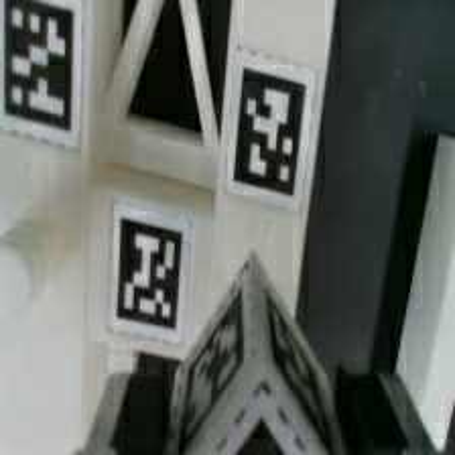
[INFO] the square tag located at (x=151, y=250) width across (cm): 2.5
